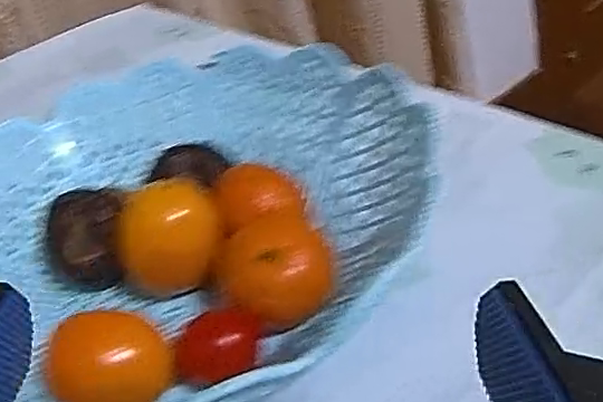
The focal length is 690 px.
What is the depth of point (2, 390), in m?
0.097
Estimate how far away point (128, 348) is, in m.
0.197
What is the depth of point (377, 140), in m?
0.257
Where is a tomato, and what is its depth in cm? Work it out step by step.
Location: (220, 346)
Edges: (175, 347), (257, 347)
Apparent size = 257 - 175 = 82 px
Physical size ≈ 2.5 cm
Depth = focal length * physical size / apparent size = 690 * 2.5 / 82 = 21.0 cm
